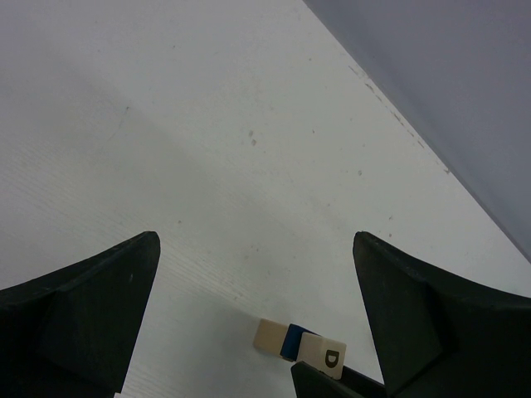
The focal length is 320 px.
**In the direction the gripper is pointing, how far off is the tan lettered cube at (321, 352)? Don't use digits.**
one centimetre

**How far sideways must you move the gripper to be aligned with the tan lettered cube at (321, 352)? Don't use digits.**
right five centimetres

